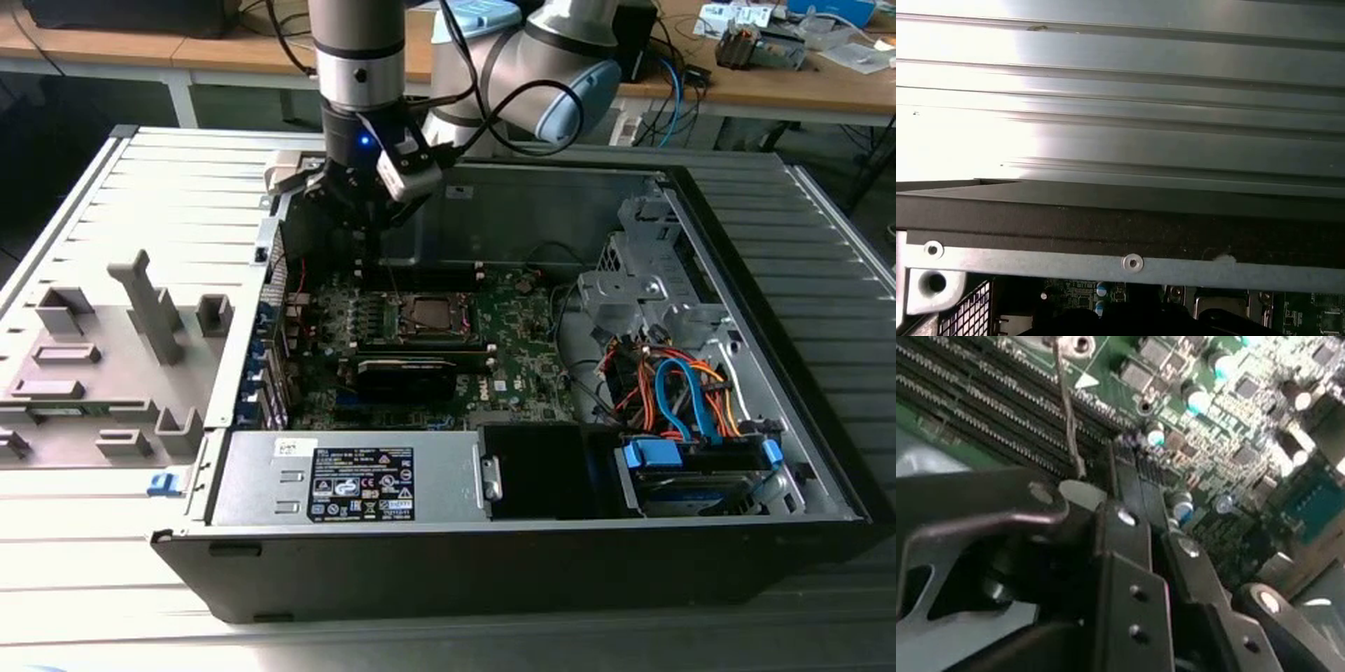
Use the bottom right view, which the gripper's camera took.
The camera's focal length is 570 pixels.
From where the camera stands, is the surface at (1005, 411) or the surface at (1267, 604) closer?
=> the surface at (1267, 604)
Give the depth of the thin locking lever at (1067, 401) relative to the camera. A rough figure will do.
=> roughly 20 centimeters
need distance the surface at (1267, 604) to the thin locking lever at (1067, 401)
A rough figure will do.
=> roughly 11 centimeters
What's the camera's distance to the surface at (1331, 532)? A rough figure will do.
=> roughly 22 centimeters
